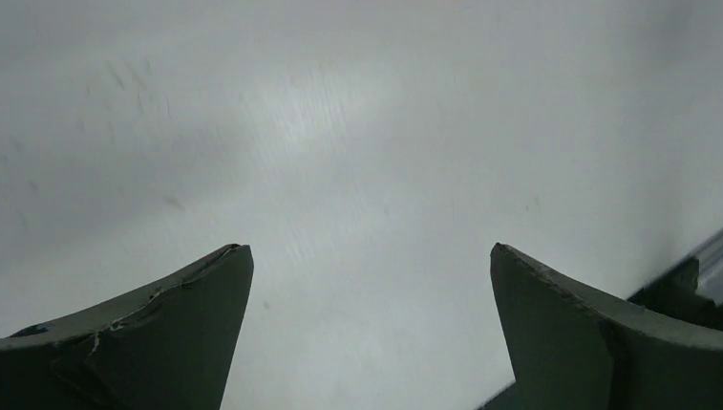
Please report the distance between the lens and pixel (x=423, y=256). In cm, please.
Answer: 42.2 centimeters
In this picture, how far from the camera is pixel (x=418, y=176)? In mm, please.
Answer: 396 millimeters
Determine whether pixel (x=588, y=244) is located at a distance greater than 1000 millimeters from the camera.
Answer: no
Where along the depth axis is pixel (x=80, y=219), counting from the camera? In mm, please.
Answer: 288 millimeters
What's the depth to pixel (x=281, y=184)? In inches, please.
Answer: 13.4 inches
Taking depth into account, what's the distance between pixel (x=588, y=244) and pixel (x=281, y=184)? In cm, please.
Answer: 42.3 centimeters
